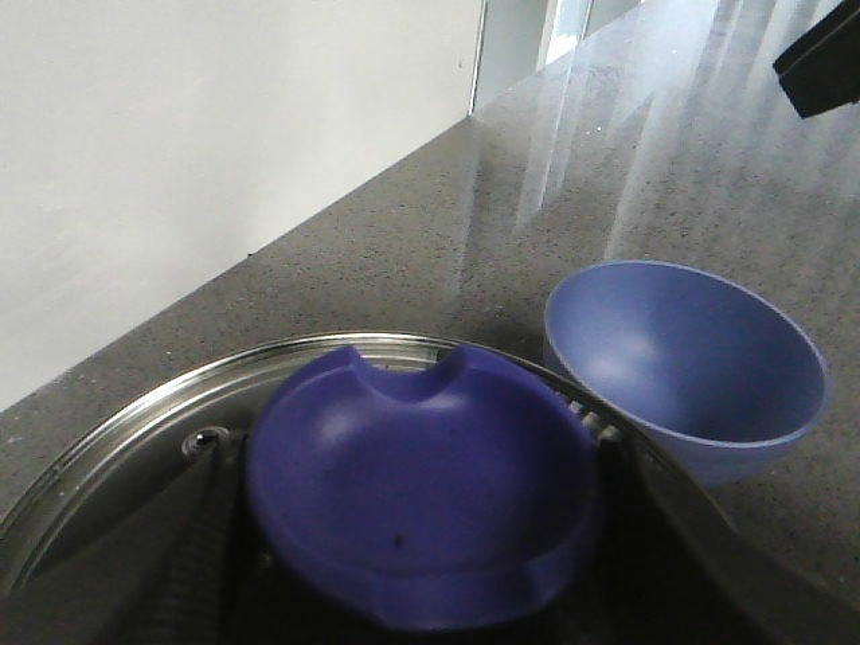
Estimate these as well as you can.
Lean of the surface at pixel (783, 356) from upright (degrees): 22 deg
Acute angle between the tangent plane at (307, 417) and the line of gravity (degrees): 61 deg
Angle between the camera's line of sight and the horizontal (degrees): 40 deg
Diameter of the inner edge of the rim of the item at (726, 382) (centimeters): 14.4 centimetres
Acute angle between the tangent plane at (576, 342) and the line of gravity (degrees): 28 deg
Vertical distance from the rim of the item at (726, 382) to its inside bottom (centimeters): 6.3 centimetres
